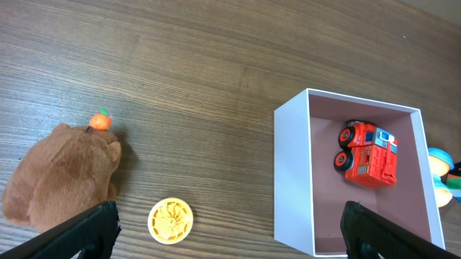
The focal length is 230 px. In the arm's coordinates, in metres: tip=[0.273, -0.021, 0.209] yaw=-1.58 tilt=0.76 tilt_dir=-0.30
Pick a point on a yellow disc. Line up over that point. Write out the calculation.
Yellow disc: pixel (170, 220)
Going straight down, the gripper lands at: (184, 199)
Gap right in the picture ~ -0.017 m
Gap up in the picture ~ -0.023 m
Picture right, in the arm's axes = (cos(yaw), sin(yaw)) = (cos(-1.58), sin(-1.58)) = (-0.009, -1.000)
Picture up, in the arm's axes = (-sin(yaw), cos(yaw)) = (1.000, -0.009)
Move = gap right * picture right + gap up * picture up = -0.017 * (-0.009, -1.000) + (-0.023) * (1.000, -0.009) = (-0.023, 0.017) m
Target = tip + move = (0.273, -0.021) + (-0.023, 0.017) = (0.250, -0.004) m
Length of the move = sqrt((-0.023)**2 + 0.017**2) = 0.029 m
Lined up to begin with (within 0.02 m)? 0.029 >= 0.02, so no
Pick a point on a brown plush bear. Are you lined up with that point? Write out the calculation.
Brown plush bear: pixel (58, 184)
Going straight down, the gripper lands at: (184, 199)
Gap right in the picture ~ -0.115 m
Gap up in the picture ~ 0.013 m
Picture right, in the arm's axes = (cos(yaw), sin(yaw)) = (cos(-1.58), sin(-1.58)) = (-0.009, -1.000)
Picture up, in the arm's axes = (-sin(yaw), cos(yaw)) = (1.000, -0.009)
Move = gap right * picture right + gap up * picture up = -0.115 * (-0.009, -1.000) + 0.013 * (1.000, -0.009) = (0.014, 0.115) m
Target = tip + move = (0.273, -0.021) + (0.014, 0.115) = (0.287, 0.094) m
Length of the move = sqrt(0.014**2 + 0.115**2) = 0.116 m
Lined up (within 0.02 m)? 0.116 >= 0.02, so no
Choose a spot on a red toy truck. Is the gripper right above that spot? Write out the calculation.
Red toy truck: pixel (365, 159)
Going straight down, the gripper lands at: (184, 199)
Gap right in the picture ~ 0.253 m
Gap up in the picture ~ 0.059 m
Picture right, in the arm's axes = (cos(yaw), sin(yaw)) = (cos(-1.58), sin(-1.58)) = (-0.009, -1.000)
Picture up, in the arm's axes = (-sin(yaw), cos(yaw)) = (1.000, -0.009)
Move = gap right * picture right + gap up * picture up = 0.253 * (-0.009, -1.000) + 0.059 * (1.000, -0.009) = (0.057, -0.254) m
Target = tip + move = (0.273, -0.021) + (0.057, -0.254) = (0.330, -0.275) m
Length of the move = sqrt(0.057**2 + (-0.254)**2) = 0.260 m
Lined up (within 0.02 m)? 0.260 >= 0.02, so no
